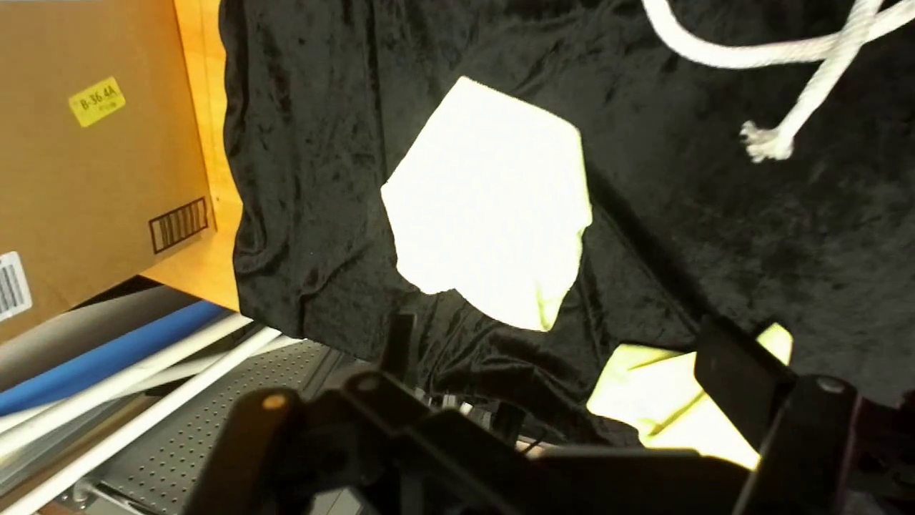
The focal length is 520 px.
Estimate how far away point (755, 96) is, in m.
0.38
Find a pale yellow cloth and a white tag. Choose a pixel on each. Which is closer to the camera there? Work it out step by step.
Pale yellow cloth: at (649, 395), depth ≈ 48.3 cm
White tag: at (14, 287), depth ≈ 40.6 cm
Depths: 40.6 < 48.3
Closer: white tag
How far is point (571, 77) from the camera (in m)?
0.42
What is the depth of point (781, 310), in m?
0.43
